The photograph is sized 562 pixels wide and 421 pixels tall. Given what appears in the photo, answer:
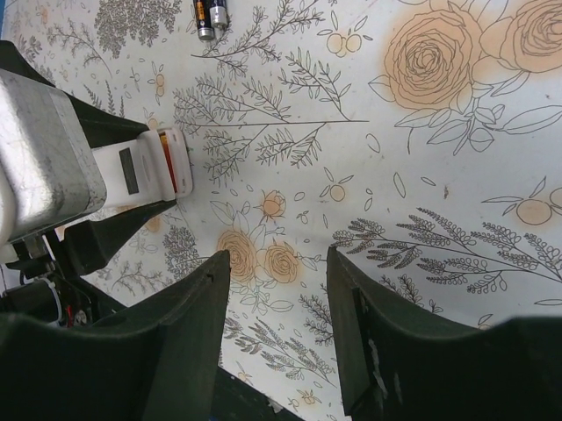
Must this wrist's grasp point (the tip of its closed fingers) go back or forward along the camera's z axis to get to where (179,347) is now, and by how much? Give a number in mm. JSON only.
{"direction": "back", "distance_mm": 72}

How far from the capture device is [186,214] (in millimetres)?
277

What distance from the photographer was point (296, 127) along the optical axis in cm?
19.8

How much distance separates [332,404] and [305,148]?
0.166m

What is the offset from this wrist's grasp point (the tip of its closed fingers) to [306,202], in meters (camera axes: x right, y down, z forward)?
(0.016, -0.026, 0.055)

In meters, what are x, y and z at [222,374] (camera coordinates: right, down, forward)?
(-0.051, 0.139, 0.297)

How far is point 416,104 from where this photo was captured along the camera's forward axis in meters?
0.156

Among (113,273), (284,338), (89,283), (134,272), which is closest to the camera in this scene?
(284,338)

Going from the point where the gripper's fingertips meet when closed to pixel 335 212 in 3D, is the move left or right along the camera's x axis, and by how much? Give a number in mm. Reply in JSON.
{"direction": "right", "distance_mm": 31}

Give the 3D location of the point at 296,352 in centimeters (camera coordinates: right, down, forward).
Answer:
(1.0, 9.4, 23.5)

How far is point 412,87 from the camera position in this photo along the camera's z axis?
0.156 m

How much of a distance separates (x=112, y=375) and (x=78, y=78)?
0.369 m

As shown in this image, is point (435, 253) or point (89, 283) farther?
point (89, 283)

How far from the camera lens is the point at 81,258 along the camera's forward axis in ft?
0.469

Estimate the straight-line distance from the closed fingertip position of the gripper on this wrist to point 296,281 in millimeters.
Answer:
77

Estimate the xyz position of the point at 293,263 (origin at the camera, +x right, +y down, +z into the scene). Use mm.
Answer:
(8, 31, 220)

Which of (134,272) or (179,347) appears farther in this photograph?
(134,272)

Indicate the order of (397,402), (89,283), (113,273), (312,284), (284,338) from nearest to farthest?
(397,402) < (312,284) < (284,338) < (113,273) < (89,283)

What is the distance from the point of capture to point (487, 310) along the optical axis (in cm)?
15.6

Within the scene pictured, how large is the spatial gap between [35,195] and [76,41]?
1.028 ft

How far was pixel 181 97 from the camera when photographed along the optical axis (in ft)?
0.825

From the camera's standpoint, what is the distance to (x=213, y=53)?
0.734ft

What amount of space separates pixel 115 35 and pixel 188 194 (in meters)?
0.153

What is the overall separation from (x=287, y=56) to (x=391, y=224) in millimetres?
108

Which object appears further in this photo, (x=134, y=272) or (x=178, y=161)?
(x=134, y=272)

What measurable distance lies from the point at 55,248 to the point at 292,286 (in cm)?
13.6

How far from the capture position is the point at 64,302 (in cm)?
46.7
